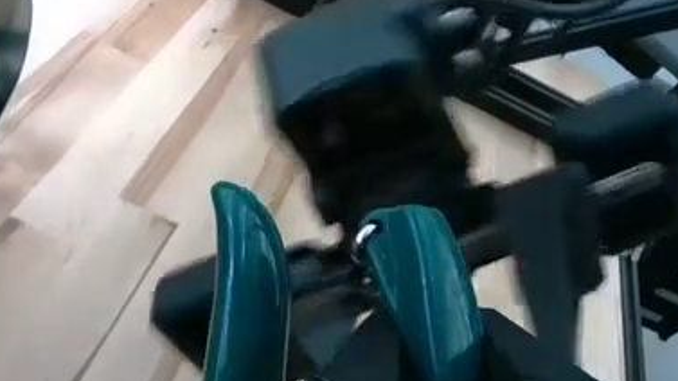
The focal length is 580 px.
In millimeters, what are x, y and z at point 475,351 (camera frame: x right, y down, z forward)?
(21, 25, 87)

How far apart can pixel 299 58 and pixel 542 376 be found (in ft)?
0.521

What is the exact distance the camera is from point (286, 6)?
636mm

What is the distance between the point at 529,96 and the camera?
2.193 feet

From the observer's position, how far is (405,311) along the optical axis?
8.9 centimetres

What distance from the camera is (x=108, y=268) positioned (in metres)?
0.402

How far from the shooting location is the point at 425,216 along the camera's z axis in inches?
3.81

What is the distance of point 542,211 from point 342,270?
7.9cm

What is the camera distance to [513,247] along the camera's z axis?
0.198m

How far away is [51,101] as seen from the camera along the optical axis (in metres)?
0.480

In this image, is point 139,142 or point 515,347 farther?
point 139,142

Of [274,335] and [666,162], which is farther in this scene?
[666,162]

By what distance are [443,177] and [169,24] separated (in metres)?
0.453

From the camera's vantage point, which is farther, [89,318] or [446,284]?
[89,318]

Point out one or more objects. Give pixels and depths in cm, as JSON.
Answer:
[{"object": "pruner", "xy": [423, 292], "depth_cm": 8.9}]

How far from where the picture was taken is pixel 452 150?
0.716 feet

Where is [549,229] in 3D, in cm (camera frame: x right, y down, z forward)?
(7.3, 1.3, 19.6)

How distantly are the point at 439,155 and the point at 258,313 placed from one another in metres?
0.125
